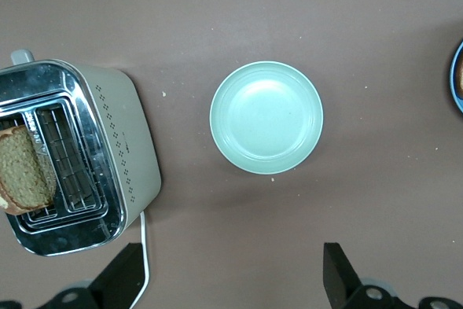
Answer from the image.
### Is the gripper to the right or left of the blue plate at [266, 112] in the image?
left

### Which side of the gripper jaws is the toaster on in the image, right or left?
left

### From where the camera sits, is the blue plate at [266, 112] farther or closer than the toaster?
farther

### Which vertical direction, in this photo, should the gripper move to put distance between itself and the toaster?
down

